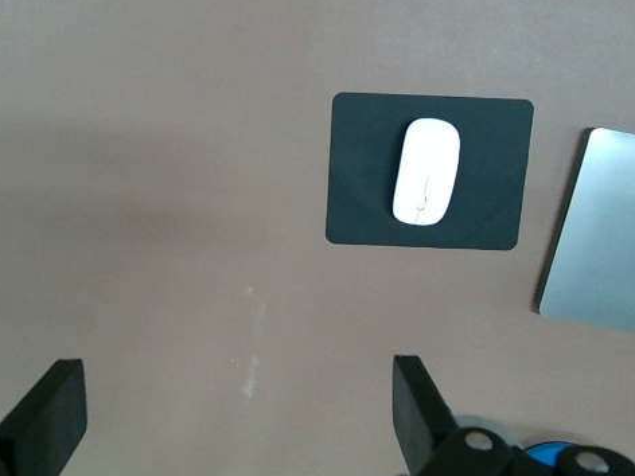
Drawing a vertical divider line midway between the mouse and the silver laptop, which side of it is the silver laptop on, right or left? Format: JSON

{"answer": "right"}

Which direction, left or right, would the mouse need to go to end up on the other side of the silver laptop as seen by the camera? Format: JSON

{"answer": "right"}

